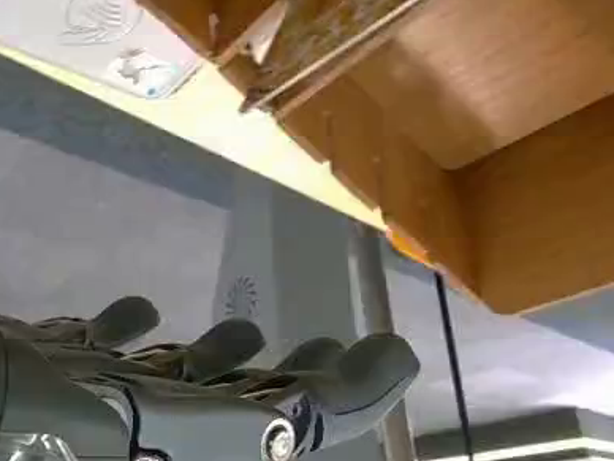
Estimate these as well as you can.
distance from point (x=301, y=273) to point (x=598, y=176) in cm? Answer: 105.5 centimeters
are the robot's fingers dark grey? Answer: yes, dark grey
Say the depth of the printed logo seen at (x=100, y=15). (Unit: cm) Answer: 24.2 centimeters
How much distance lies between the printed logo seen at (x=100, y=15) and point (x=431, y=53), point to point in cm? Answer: 11.9 centimeters
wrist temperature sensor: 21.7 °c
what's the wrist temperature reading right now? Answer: the wrist temperature reads 21.7 °c.
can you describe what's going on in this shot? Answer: dark grey robot fingers reach in from the lower left, over a grey surface. a brown, open box-like structure fills the upper right, and there's a pale surface with a cream edge at the upper left. a grey pole and a thin dark cable run down the middle and right.
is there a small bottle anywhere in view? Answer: no, there's no bottle in view.
